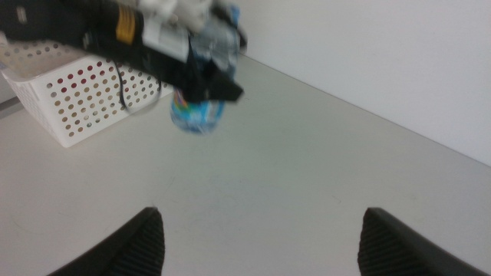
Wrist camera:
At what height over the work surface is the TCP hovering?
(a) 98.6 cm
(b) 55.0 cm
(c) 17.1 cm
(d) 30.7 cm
d
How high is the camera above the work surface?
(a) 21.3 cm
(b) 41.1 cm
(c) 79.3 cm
b
